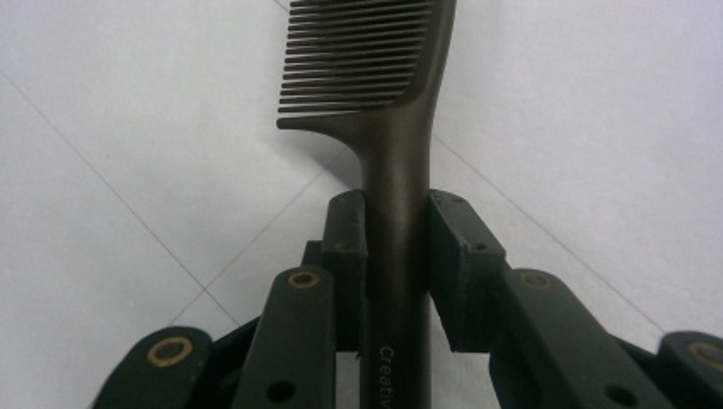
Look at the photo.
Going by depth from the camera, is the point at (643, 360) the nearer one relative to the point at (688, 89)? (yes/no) Yes
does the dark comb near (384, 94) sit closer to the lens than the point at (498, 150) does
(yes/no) Yes
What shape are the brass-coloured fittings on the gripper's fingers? Round, like rings
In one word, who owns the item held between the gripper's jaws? Unknown
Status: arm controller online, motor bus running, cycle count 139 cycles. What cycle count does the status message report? The status message reports a count of 139 cycles.
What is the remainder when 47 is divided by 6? Five
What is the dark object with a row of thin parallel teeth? It is a comb.
